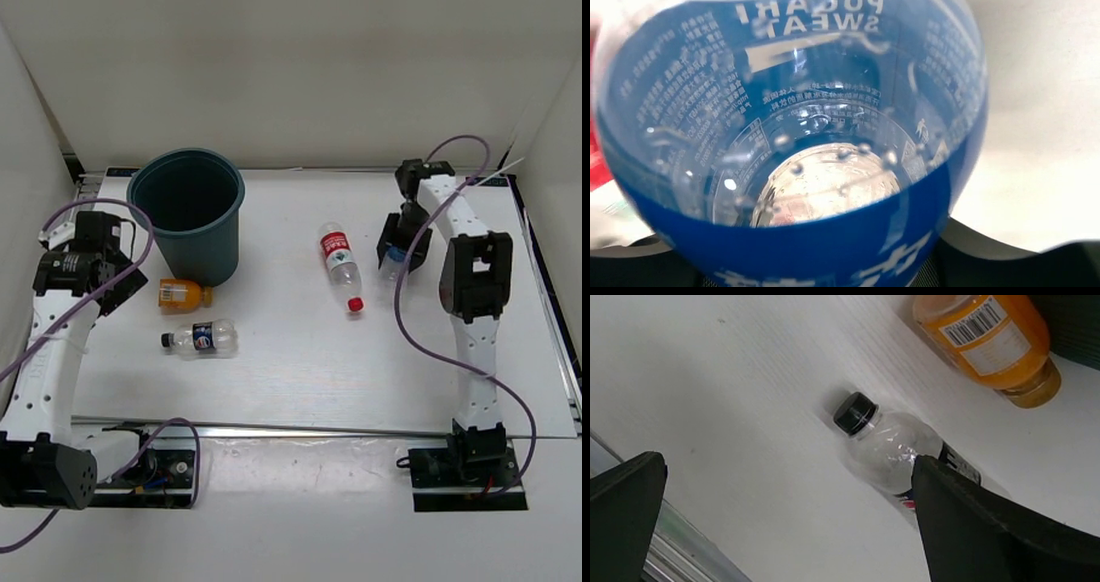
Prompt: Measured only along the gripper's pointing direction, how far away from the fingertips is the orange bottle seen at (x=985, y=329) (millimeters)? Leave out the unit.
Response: 135

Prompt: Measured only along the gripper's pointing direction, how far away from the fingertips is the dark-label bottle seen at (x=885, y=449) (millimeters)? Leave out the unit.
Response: 104

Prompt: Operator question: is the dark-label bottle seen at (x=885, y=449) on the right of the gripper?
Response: yes

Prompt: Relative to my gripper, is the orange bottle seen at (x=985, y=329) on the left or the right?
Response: right

